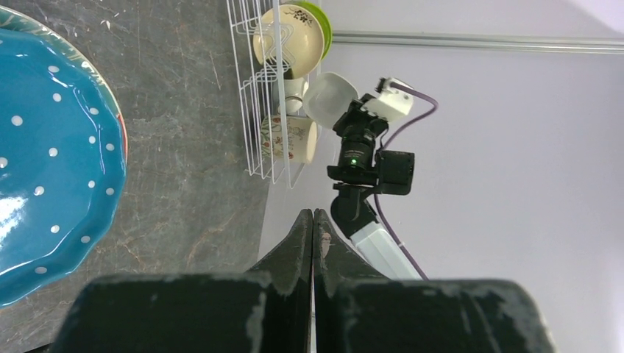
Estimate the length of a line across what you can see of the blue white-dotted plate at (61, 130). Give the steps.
Real size: about 18.7 cm
Opposite edges: (62, 55), (62, 276)
Size in pixels = 276 - 55 = 221 px
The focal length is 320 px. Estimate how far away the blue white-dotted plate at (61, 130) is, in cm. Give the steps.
Distance from the camera = focal length * real size / size in pixels = 320 * 18.7 / 221 = 27.1 cm
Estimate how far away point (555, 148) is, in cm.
79.9
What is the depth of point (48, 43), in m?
0.252
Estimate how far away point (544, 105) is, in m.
0.821
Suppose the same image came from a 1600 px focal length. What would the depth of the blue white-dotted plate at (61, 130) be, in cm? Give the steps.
Distance from the camera = focal length * real size / size in pixels = 1600 * 18.7 / 221 = 135.4 cm
